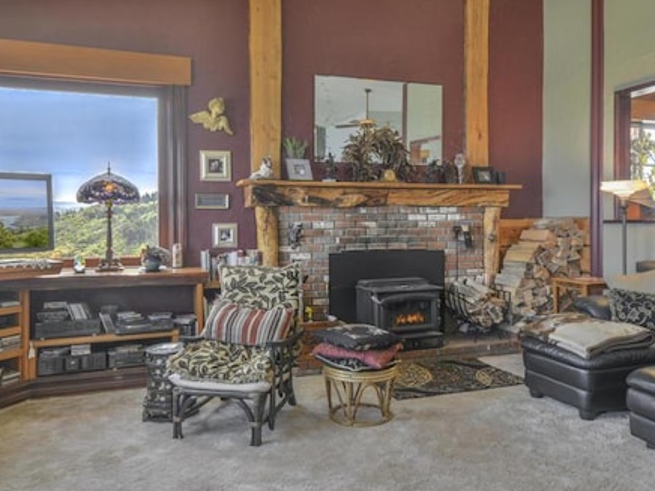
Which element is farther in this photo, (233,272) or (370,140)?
(370,140)

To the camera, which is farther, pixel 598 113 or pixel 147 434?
pixel 147 434

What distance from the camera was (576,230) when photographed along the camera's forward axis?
164cm

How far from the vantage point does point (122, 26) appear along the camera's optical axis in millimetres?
3726

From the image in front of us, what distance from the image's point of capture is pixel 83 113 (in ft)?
12.2

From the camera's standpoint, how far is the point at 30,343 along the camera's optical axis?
3272 millimetres

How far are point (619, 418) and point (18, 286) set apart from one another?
3.70m

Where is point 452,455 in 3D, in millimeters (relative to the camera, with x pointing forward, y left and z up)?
(2475, -600, -1004)

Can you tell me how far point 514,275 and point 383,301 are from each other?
4.30 ft

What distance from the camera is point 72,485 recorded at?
217 cm

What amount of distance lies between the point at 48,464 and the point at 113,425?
485 mm

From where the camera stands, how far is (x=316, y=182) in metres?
4.12

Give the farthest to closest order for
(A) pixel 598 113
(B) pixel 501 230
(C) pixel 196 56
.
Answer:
(B) pixel 501 230 → (C) pixel 196 56 → (A) pixel 598 113

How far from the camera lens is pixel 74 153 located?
3.72 metres

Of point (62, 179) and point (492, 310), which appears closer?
point (62, 179)

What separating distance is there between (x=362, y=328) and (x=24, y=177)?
233 centimetres

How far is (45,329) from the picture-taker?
3309 mm

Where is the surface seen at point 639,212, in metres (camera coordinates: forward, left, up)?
(0.82, -0.50, 0.05)

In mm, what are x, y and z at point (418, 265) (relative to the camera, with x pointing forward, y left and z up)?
(4583, -817, -171)

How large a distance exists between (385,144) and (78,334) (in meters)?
2.80

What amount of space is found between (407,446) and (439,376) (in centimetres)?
128

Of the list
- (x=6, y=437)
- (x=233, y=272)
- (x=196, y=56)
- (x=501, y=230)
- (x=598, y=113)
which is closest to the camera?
(x=598, y=113)

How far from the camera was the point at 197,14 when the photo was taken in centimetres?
393
